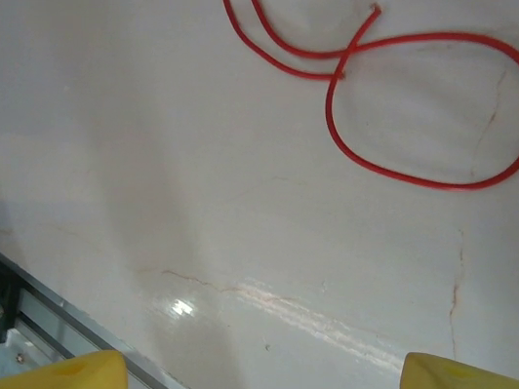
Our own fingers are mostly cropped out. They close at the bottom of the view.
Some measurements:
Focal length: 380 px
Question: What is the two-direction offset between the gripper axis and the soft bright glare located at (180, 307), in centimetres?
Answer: Left: 5.2 centimetres and down: 7.9 centimetres.

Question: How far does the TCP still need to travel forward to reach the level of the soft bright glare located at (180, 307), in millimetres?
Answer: 128 millimetres.

